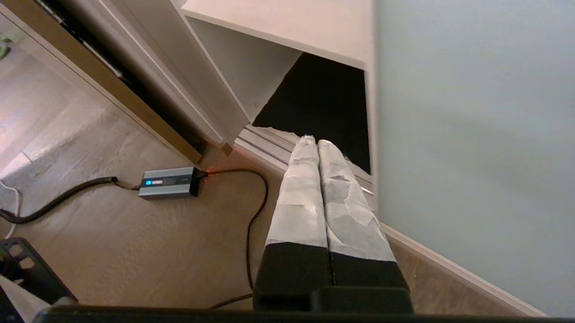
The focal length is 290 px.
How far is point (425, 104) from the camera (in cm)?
29.9
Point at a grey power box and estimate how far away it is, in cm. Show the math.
Position in the image: (172, 183)
Opposite edges: (140, 186), (200, 180)
Size in the image = √((200 − 140)² + (186 − 180)²) = 60 px
Real size ≈ 23.8 cm
Depth = focal length × real size / size in the image = 290 × 23.8 / 60 = 115.0 cm
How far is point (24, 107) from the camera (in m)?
1.673
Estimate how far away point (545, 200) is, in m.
0.314
